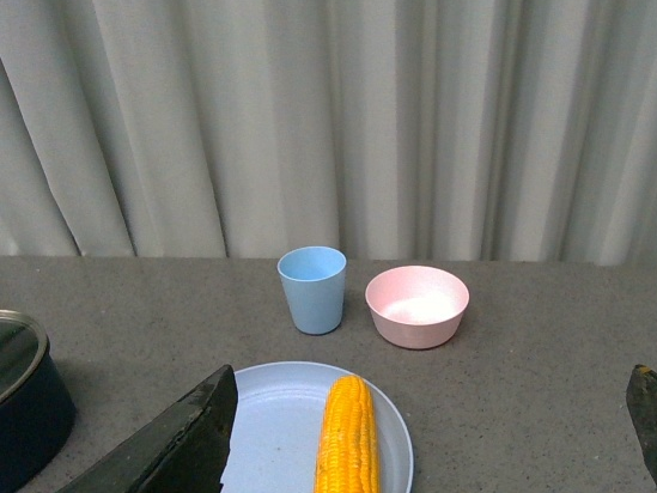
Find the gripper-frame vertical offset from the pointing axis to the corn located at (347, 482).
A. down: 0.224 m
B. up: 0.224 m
A.
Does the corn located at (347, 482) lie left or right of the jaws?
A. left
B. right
A.
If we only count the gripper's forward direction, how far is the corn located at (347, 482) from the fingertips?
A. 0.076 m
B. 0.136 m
B.
